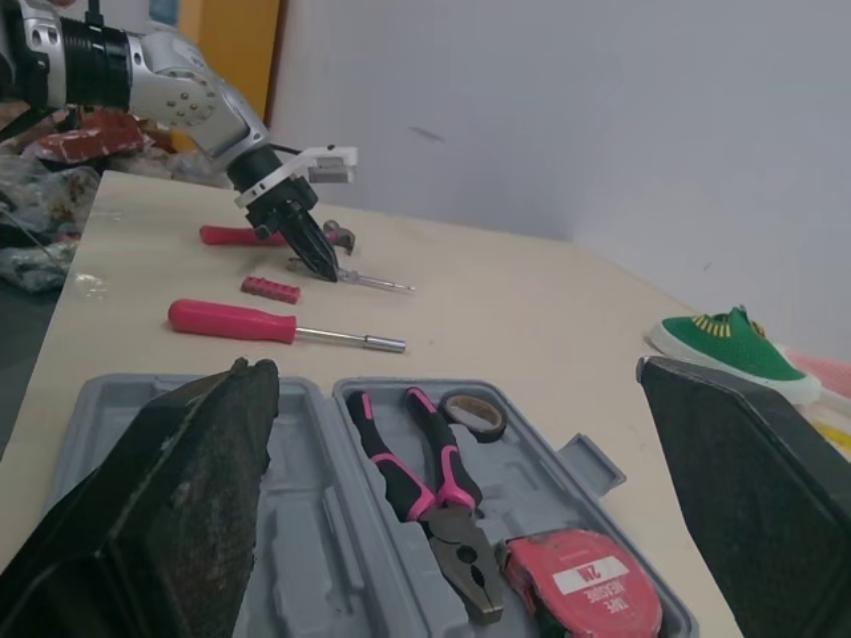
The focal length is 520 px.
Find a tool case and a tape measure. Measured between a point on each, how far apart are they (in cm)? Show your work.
Tool case: pixel (341, 570), depth ≈ 20.6 cm
Tape measure: pixel (580, 584), depth ≈ 21.7 cm
Gap across the image ≈ 9.9 cm
Depth gap = 21.7 - 20.6 = 1.1 cm
Total distance = √(gap across the image² + depth gap²) = √(9.9² + 1.1²) = 10.0 cm
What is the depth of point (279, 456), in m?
0.257
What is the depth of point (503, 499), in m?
0.270
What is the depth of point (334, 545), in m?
0.216
